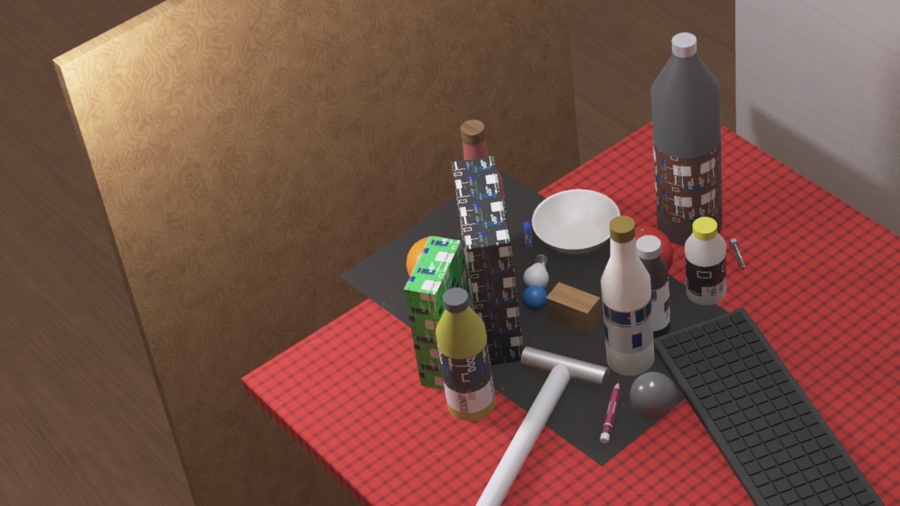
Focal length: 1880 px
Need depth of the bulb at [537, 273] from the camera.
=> Roughly 2.46 metres from the viewpoint.
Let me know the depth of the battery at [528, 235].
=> Somewhere near 2.55 metres.
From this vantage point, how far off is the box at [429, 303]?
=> Somewhere near 2.26 metres.
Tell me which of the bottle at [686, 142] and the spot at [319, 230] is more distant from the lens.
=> The spot at [319, 230], by depth.
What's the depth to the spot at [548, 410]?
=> Estimated at 2.30 metres.
